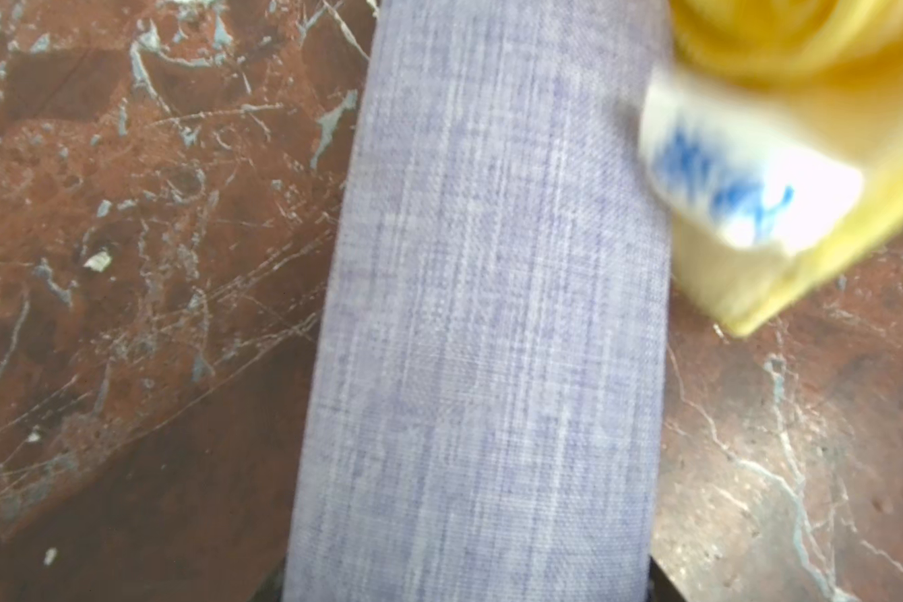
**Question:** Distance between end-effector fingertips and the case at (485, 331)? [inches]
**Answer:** 2.2 in

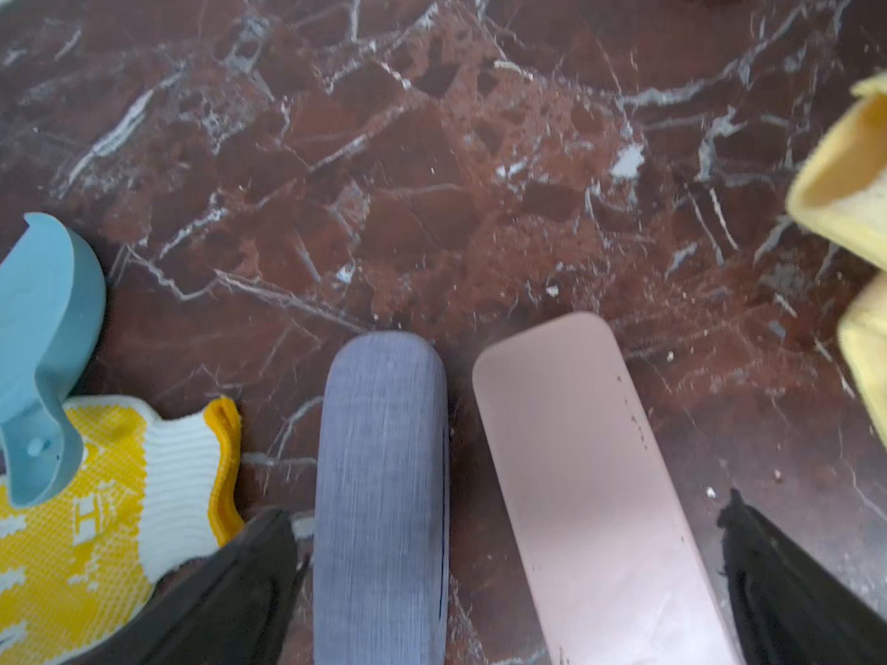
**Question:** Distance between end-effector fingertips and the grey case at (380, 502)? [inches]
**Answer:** 4.4 in

